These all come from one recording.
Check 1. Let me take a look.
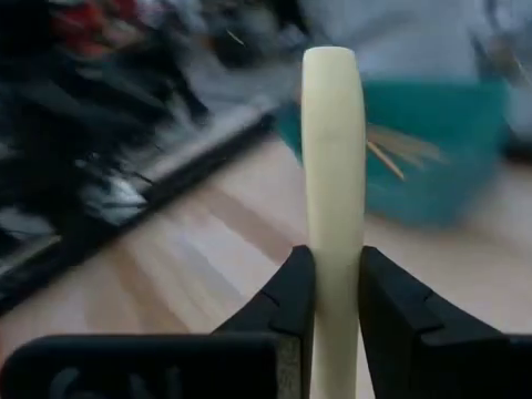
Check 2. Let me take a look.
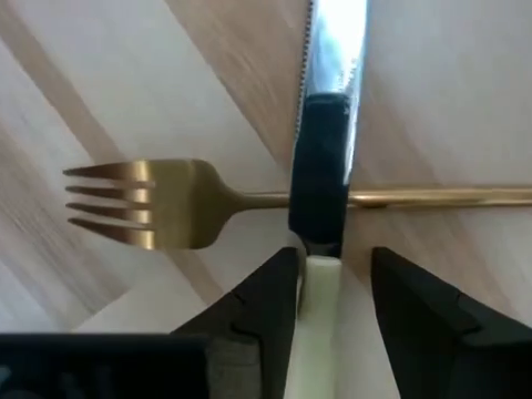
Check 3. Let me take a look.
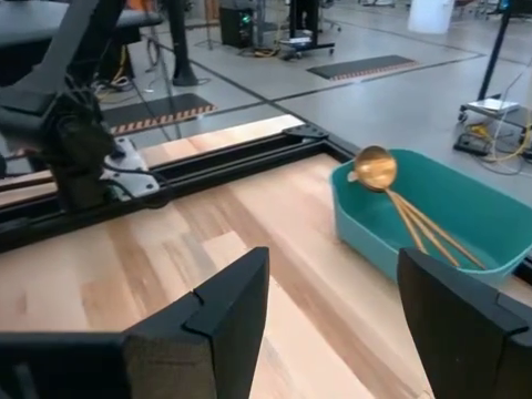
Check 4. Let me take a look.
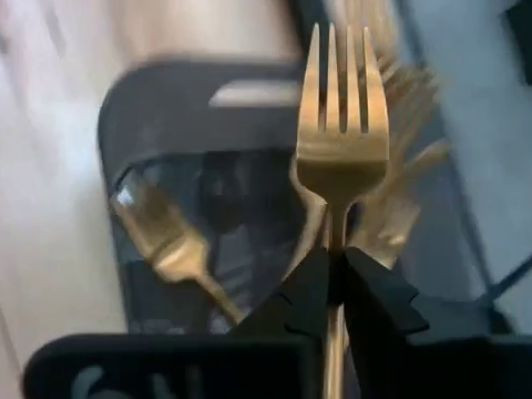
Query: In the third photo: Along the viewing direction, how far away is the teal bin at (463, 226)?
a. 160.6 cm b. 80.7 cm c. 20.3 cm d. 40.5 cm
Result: d
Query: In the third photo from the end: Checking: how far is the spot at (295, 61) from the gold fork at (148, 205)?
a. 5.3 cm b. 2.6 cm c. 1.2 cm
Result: a
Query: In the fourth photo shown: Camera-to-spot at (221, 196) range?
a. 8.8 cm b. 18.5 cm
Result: b
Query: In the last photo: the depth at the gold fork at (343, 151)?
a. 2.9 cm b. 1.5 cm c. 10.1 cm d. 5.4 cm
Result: c
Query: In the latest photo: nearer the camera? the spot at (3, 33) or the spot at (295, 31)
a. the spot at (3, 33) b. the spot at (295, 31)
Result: a
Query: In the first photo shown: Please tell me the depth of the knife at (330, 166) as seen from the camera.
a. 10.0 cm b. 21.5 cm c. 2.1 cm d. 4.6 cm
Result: a
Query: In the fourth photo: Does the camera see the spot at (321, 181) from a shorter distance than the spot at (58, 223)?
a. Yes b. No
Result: a
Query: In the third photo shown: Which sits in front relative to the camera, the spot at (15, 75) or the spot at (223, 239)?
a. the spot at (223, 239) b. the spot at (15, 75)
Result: a
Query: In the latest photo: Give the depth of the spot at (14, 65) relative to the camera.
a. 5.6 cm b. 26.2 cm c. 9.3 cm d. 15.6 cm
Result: d
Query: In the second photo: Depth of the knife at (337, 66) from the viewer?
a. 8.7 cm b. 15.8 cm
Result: a
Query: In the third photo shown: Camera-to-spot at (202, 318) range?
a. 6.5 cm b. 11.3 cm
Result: a
